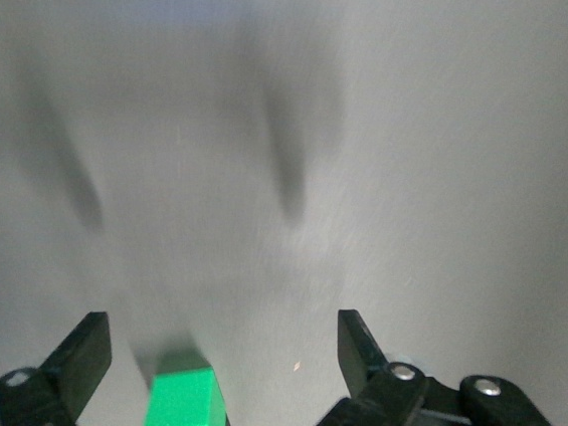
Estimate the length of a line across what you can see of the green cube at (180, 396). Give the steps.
Actual size ≈ 3.9 cm
Opposite edges: (150, 396), (221, 396)
Size in pixels = 221 - 150 = 71 px
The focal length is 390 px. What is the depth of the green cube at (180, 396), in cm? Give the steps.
Distance from the camera = focal length * actual size / size in pixels = 390 * 3.9 / 71 = 21.4 cm
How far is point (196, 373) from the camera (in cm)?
21.3
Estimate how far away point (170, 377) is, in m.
0.214
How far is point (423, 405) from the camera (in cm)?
9.7
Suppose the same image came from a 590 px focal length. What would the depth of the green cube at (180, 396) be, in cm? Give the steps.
Distance from the camera = focal length * actual size / size in pixels = 590 * 3.9 / 71 = 32.4 cm
